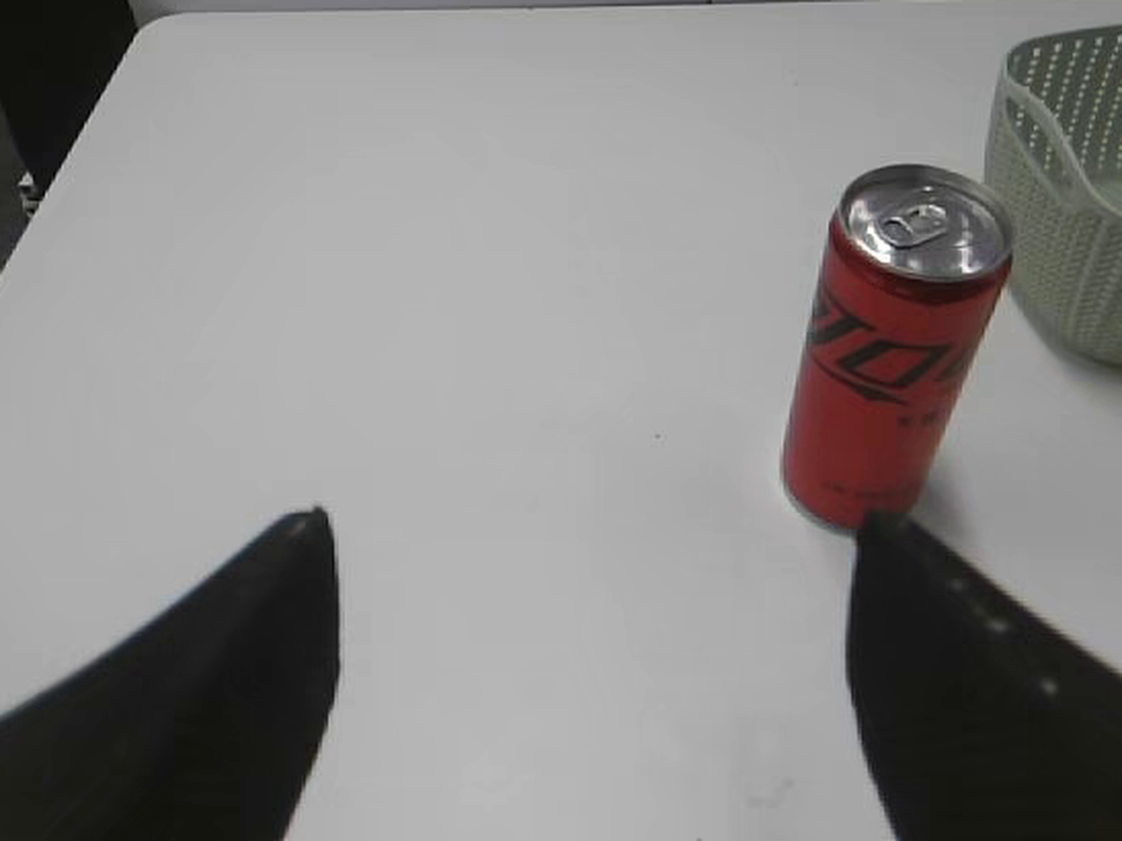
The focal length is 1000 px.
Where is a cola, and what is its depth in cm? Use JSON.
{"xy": [893, 355], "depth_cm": 33.1}
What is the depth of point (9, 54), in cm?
90.2
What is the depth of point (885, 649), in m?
0.11
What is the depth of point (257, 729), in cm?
9.5
